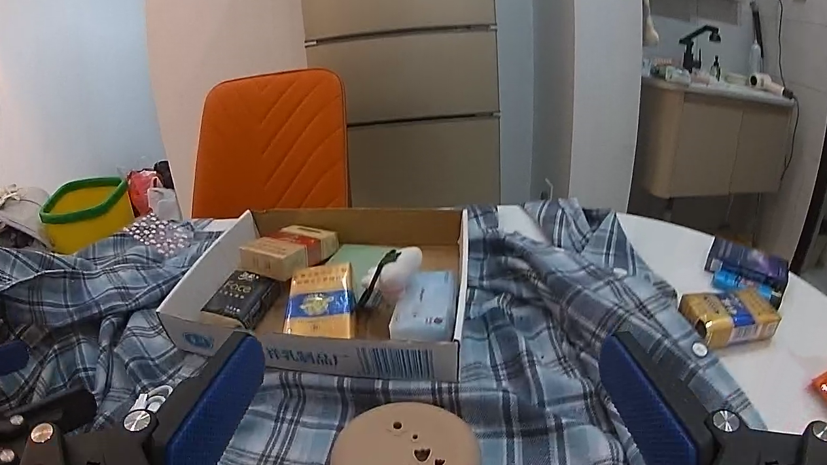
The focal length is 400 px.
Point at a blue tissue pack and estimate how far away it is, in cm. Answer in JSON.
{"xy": [424, 314], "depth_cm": 28.3}
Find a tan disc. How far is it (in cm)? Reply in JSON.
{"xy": [405, 462], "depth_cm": 18.4}
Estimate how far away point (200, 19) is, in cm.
135.2
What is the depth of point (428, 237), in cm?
40.9
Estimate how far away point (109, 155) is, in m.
2.393
